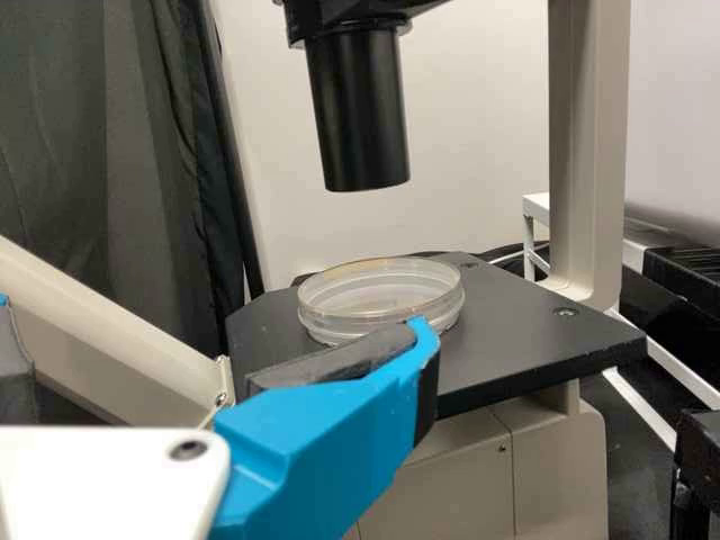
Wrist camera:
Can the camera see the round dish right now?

yes

